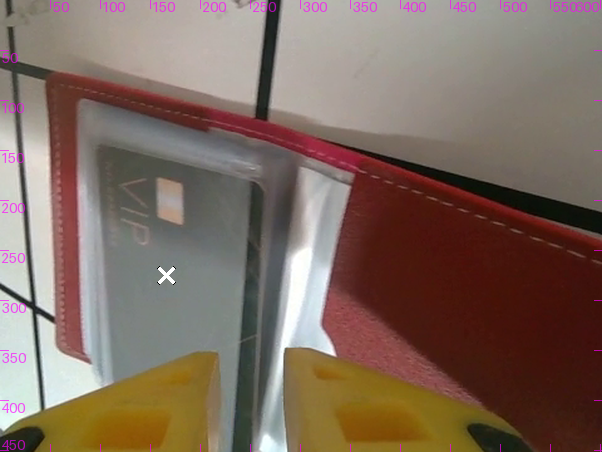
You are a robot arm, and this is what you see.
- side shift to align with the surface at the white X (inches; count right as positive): -1
